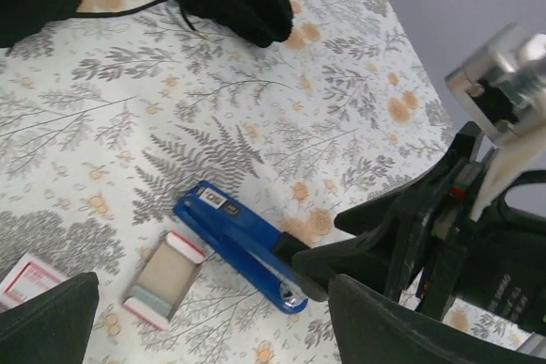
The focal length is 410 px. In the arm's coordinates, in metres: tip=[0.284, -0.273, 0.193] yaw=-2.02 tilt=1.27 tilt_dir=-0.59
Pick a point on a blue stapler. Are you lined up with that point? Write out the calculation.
Blue stapler: pixel (239, 234)
Spot straight below the gripper: (112, 333)
Gap right in the picture: about 0.086 m
Gap up in the picture: about 0.080 m
Picture right, in the arm's axes = (cos(yaw), sin(yaw)) = (cos(-2.02), sin(-2.02)) = (-0.434, -0.901)
Picture up, in the arm's axes = (-sin(yaw), cos(yaw)) = (0.901, -0.434)
Move = gap right * picture right + gap up * picture up = 0.086 * (-0.434, -0.901) + 0.080 * (0.901, -0.434) = (0.035, -0.112) m
New position = tip + move = (0.284, -0.273) + (0.035, -0.112) = (0.319, -0.385) m
Distance to move = sqrt(0.035^2 + (-0.112)^2) = 0.117 m
Lined up (within 0.02 m)? 0.117 >= 0.02, so no
